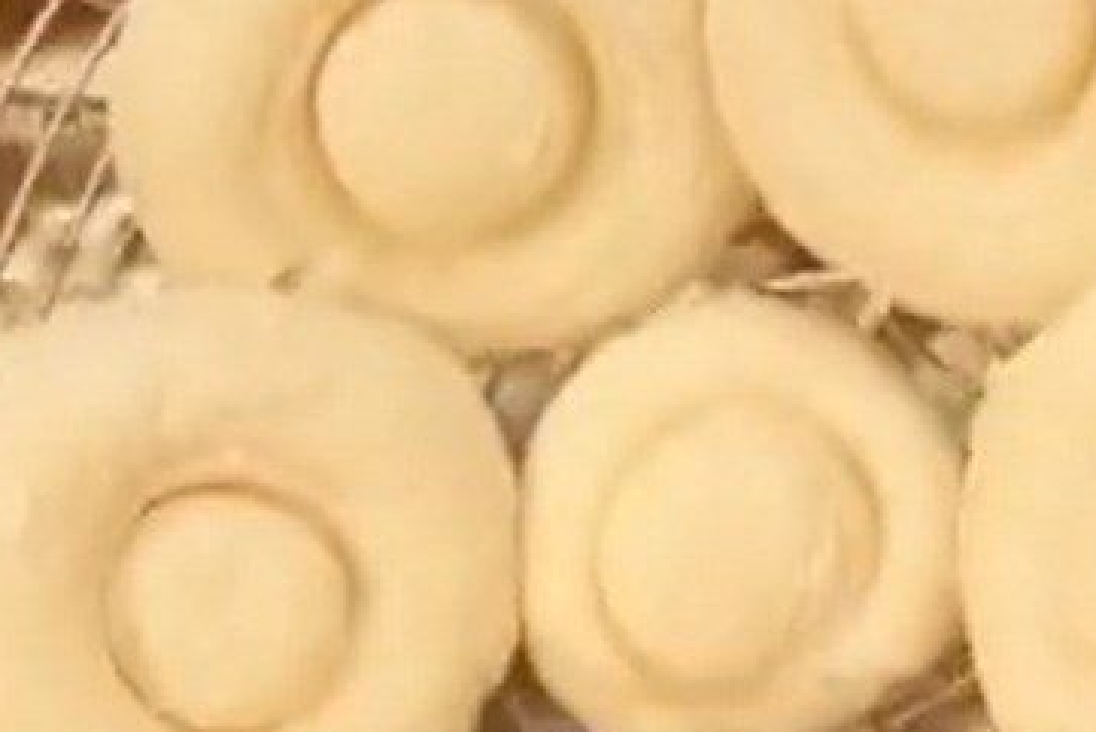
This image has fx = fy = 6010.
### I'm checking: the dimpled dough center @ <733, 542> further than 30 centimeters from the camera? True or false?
True.

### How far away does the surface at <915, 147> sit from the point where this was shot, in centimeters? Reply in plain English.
Along the camera's viewing axis, the surface at <915, 147> is 44.2 centimeters out.

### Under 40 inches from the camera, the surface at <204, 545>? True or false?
True.

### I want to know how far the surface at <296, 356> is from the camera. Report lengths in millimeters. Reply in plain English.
From the lens, the surface at <296, 356> is about 444 millimeters away.

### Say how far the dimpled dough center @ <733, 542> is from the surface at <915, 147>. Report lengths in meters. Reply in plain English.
The distance of the dimpled dough center @ <733, 542> from the surface at <915, 147> is about 0.032 meters.

